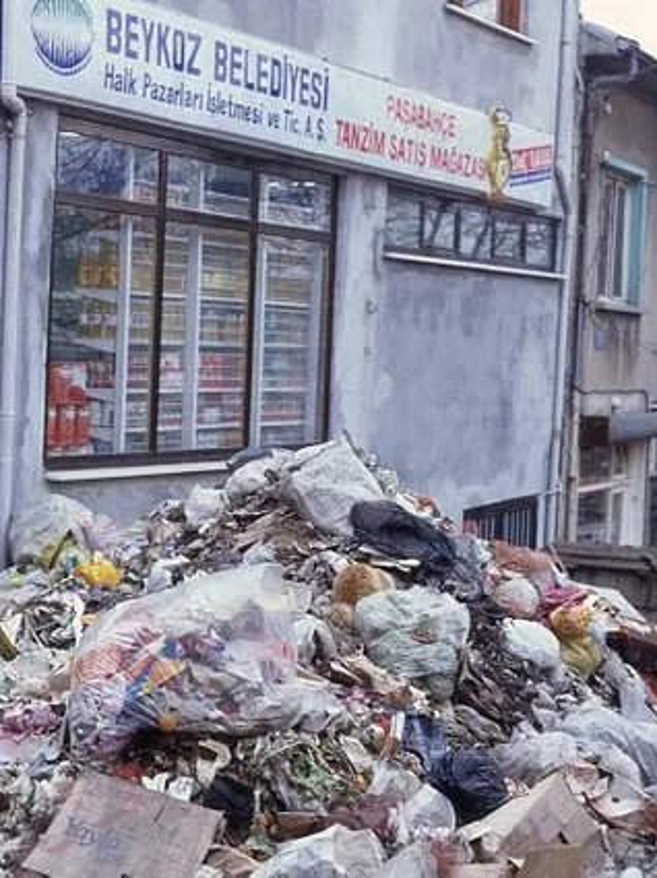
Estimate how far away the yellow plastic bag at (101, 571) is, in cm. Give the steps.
Endpoints: (74, 571), (121, 571)
True span ~ 25.8 cm
Span in the image = 121 - 74 = 47 px
Focal length ~ 1780 px
Depth = focal length * true span / span in the image = 1780 * 25.8 / 47 = 977.1 cm
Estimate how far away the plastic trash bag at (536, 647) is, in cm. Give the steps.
Endpoints: (501, 625), (563, 663)
True span ~ 40.5 cm
Span in the image = sqrt((563 - 501)**2 + (663 - 625)**2) = 73 px
Depth = focal length * true span / span in the image = 1780 * 40.5 / 73 = 987.5 cm
